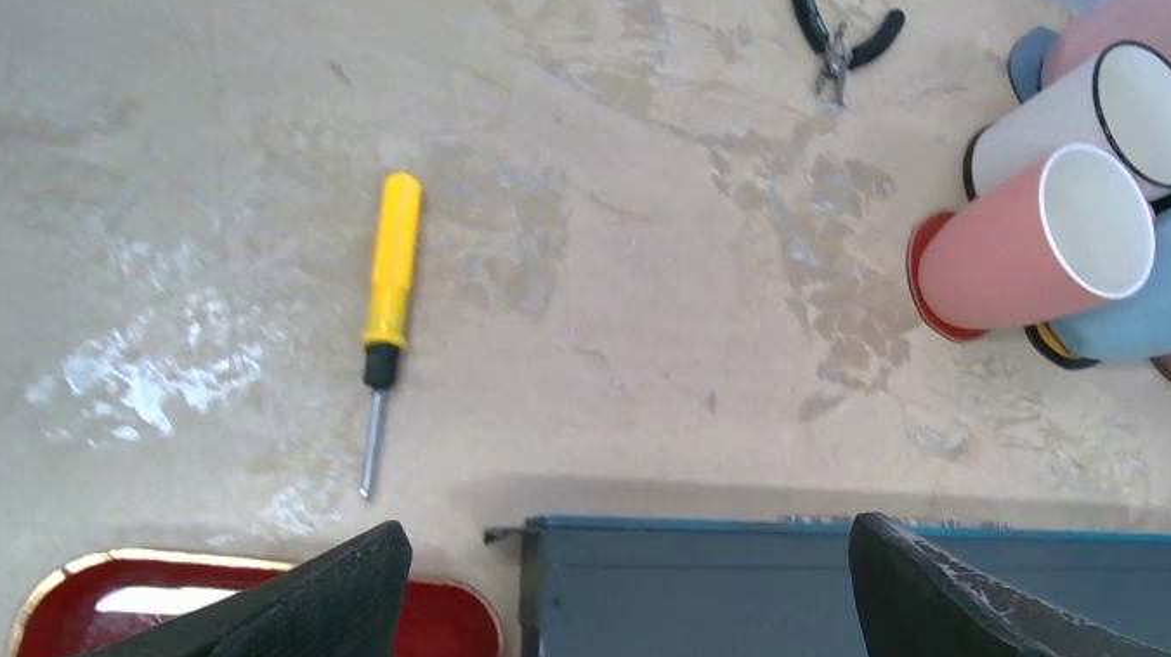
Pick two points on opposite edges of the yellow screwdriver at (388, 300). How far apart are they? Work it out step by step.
Real size ~ 14.4 cm
Edge pixels: (363, 496), (405, 174)
Size in the image = sqrt((405 - 363)**2 + (496 - 174)**2) = 325 px
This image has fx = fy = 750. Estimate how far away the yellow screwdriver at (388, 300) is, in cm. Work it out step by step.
Distance from the camera = focal length * real size / size in the image = 750 * 14.4 / 325 = 33.2 cm
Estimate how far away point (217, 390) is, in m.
0.306
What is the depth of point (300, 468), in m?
0.312
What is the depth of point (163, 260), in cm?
30.6
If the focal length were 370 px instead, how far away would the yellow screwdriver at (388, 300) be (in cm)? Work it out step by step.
Distance from the camera = focal length * real size / size in the image = 370 * 14.4 / 325 = 16.4 cm
